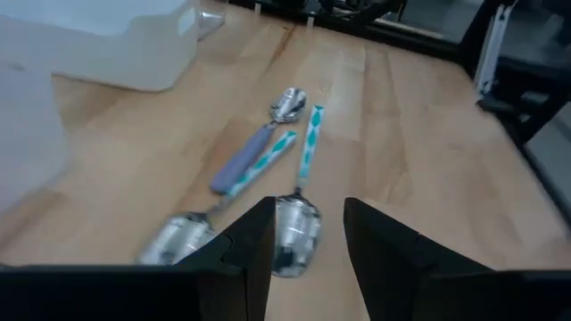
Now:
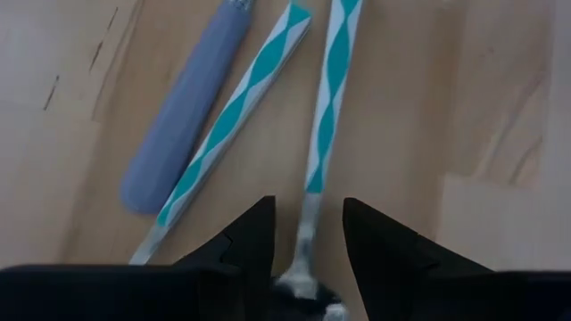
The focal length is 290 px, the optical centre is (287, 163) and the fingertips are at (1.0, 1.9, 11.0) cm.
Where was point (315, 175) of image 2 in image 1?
[302, 170]
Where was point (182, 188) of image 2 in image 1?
[241, 182]
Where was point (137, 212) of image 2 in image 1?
[216, 193]
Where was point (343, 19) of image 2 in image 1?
[313, 128]
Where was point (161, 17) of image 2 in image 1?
[233, 132]
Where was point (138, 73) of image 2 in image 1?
[221, 148]
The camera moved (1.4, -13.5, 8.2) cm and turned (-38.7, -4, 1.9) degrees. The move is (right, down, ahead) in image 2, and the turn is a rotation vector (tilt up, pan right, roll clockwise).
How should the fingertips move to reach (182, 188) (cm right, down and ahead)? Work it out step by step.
In image 1: (241, 182)
Lens distortion: small
Without the rotation = (241, 182) rotated by (38.7, 4, -1.9) degrees = (252, -37)
Shift in y = -37 - 188 = -225 px
Pixels from centre = -37 - 163 = -200 px
Depth = (focal length * move down - pixels from centre * move ahead) / shift = (290 * (-13.5) - (-200) * 8.2) / (-225) = (-3915 - (-1640)) / (-225) = -2275 / (-225) = 10.1 cm
Right of the camera = (x - centre x) * depth / focal length = (182 - 287) * 10.1 / 290 = -3.7 cm
Down from the camera = (y - centre y) * depth / focal length = (188 - 163) * 10.1 / 290 = 0.9 cm
From the fingertips = (right, down, depth) - fingertips = (-3.7, 0.9, 10.1) - (1.0, 1.9, 11.0) = (-4.7, -1.0, -0.9) cm
Would the fingertips close on that exact spot? maybe
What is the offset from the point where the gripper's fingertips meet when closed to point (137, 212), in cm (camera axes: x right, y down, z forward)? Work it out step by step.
In image 1: (216, 193)
Lens distortion: small
Without the rotation = (216, 193) rotated by (38.7, 4, -1.9) degrees = (225, -20)
Shift in y = -20 - 212 = -232 px
Pixels from centre = -20 - 163 = -183 px
Depth = (focal length * move down - pixels from centre * move ahead) / shift = (290 * (-13.5) - (-183) * 8.2) / (-232) = (-3915 - (-1500.6)) / (-232) = -2414.4 / (-232) = 10.4 cm
Right of the camera = (x - centre x) * depth / focal length = (137 - 287) * 10.4 / 290 = -5.4 cm
Down from the camera = (y - centre y) * depth / focal length = (212 - 163) * 10.4 / 290 = 1.8 cm
From the fingertips = (right, down, depth) - fingertips = (-5.4, 1.8, 10.4) - (1.0, 1.9, 11.0) = (-6.4, -0.1, -0.6) cm
Would the fingertips close on that exact spot? no
